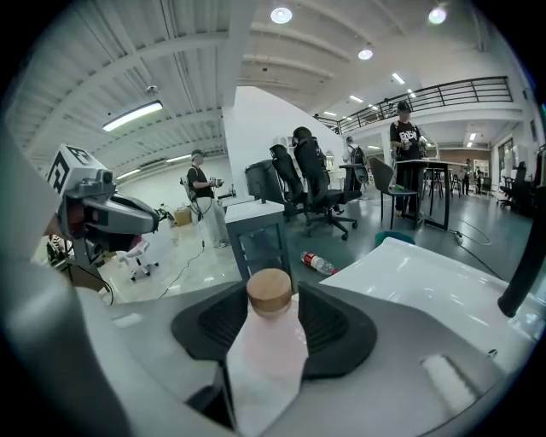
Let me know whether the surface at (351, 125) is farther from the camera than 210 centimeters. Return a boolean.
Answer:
true
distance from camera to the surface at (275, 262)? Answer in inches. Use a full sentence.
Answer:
Relative to the camera, the surface at (275, 262) sits at a depth of 48.0 inches.
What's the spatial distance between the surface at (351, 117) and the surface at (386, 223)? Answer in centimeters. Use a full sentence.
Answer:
The distance from the surface at (351, 117) to the surface at (386, 223) is 639.6 centimeters.
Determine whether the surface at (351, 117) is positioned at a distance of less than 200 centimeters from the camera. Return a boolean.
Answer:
false
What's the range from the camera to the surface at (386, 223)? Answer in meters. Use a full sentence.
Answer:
The surface at (386, 223) lies at roughly 1.314 meters from the camera.
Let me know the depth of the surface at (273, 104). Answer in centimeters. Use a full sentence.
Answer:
In camera coordinates, the surface at (273, 104) has a depth of 275.9 centimeters.
